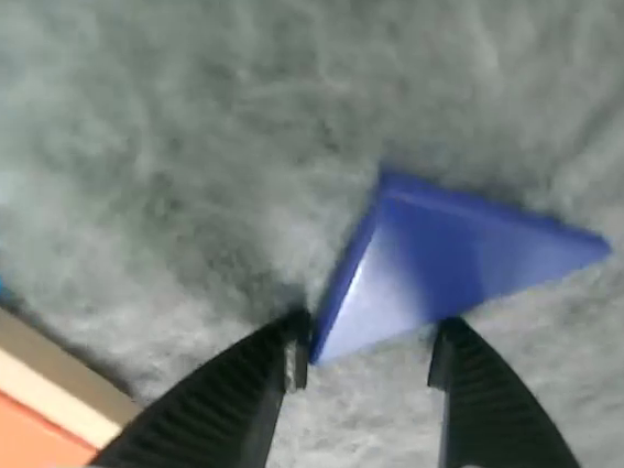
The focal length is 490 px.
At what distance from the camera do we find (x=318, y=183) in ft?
0.305

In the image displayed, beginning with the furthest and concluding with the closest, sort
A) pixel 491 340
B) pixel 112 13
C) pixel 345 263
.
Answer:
pixel 491 340 → pixel 345 263 → pixel 112 13

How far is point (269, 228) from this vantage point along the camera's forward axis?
0.322 feet

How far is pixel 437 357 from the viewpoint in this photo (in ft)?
0.365

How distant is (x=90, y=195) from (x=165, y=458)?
0.154 feet

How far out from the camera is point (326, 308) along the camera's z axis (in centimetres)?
10.8

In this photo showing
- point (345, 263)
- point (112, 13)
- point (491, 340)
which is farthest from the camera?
point (491, 340)

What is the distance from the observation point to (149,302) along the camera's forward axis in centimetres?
10.7

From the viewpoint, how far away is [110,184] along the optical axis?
0.090 metres

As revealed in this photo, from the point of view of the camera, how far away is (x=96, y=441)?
0.120m

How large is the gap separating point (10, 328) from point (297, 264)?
5.9 centimetres

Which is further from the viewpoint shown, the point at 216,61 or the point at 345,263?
the point at 345,263

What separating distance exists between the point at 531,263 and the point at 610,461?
11.0 centimetres

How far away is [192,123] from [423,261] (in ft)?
0.160

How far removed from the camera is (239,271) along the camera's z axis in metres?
0.104

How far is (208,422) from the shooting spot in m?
0.088

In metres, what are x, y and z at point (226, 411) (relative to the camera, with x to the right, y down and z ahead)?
(-0.015, 0.032, 0.090)

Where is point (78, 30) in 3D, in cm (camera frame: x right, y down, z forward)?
(-3.4, -3.0, 7.6)

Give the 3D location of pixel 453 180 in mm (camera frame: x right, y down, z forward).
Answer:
(27, -10, 94)

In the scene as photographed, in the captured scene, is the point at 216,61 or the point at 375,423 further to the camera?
the point at 375,423

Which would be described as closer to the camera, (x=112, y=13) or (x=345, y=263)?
(x=112, y=13)

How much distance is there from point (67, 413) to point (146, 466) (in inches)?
1.74

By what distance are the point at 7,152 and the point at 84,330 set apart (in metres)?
0.042
